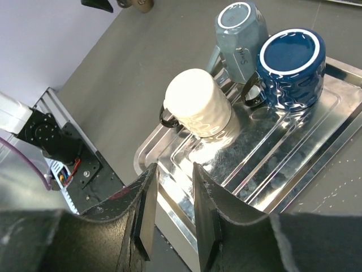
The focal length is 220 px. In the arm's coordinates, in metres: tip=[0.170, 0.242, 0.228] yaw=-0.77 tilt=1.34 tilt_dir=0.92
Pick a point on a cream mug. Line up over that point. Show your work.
Cream mug: pixel (198, 102)
Going straight down, the gripper lands at: (242, 207)
Error right in the picture: about -0.028 m
Error up in the picture: about 0.136 m
Picture right, in the arm's axes = (cos(yaw), sin(yaw)) = (cos(-0.77), sin(-0.77)) = (0.718, -0.696)
Picture up, in the arm's axes = (-sin(yaw), cos(yaw)) = (0.696, 0.718)
Move = error right * picture right + error up * picture up = -0.028 * (0.718, -0.696) + 0.136 * (0.696, 0.718) = (0.075, 0.117) m
New position = tip + move = (0.170, 0.242) + (0.075, 0.117) = (0.245, 0.359) m
Length of the move = sqrt(0.075^2 + 0.117^2) = 0.139 m
Lined up already (within 0.02 m)? 0.139 >= 0.02, so no
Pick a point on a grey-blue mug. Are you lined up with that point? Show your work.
Grey-blue mug: pixel (240, 31)
Going straight down, the gripper lands at: (242, 207)
Error right in the picture: about 0.049 m
Error up in the picture: about 0.213 m
Picture right, in the arm's axes = (cos(yaw), sin(yaw)) = (cos(-0.77), sin(-0.77)) = (0.718, -0.696)
Picture up, in the arm's axes = (-sin(yaw), cos(yaw)) = (0.696, 0.718)
Move = error right * picture right + error up * picture up = 0.049 * (0.718, -0.696) + 0.213 * (0.696, 0.718) = (0.183, 0.119) m
New position = tip + move = (0.170, 0.242) + (0.183, 0.119) = (0.353, 0.361) m
Length of the move = sqrt(0.183^2 + 0.119^2) = 0.218 m
Lined up (within 0.02 m)? 0.218 >= 0.02, so no
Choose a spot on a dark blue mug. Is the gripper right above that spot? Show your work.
Dark blue mug: pixel (289, 67)
Going straight down, the gripper lands at: (242, 207)
Error right in the picture: about 0.097 m
Error up in the picture: about 0.150 m
Picture right, in the arm's axes = (cos(yaw), sin(yaw)) = (cos(-0.77), sin(-0.77)) = (0.718, -0.696)
Picture up, in the arm's axes = (-sin(yaw), cos(yaw)) = (0.696, 0.718)
Move = error right * picture right + error up * picture up = 0.097 * (0.718, -0.696) + 0.150 * (0.696, 0.718) = (0.174, 0.040) m
New position = tip + move = (0.170, 0.242) + (0.174, 0.040) = (0.344, 0.282) m
Length of the move = sqrt(0.174^2 + 0.040^2) = 0.179 m
Lined up (within 0.02 m)? 0.179 >= 0.02, so no
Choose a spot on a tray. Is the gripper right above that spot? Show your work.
Tray: pixel (283, 164)
Going straight down, the gripper lands at: (242, 207)
Error right in the picture: about 0.067 m
Error up in the picture: about 0.055 m
Picture right, in the arm's axes = (cos(yaw), sin(yaw)) = (cos(-0.77), sin(-0.77)) = (0.718, -0.696)
Picture up, in the arm's axes = (-sin(yaw), cos(yaw)) = (0.696, 0.718)
Move = error right * picture right + error up * picture up = 0.067 * (0.718, -0.696) + 0.055 * (0.696, 0.718) = (0.086, -0.007) m
New position = tip + move = (0.170, 0.242) + (0.086, -0.007) = (0.256, 0.235) m
Length of the move = sqrt(0.086^2 + (-0.007)^2) = 0.086 m
Lined up (within 0.02 m)? 0.086 >= 0.02, so no
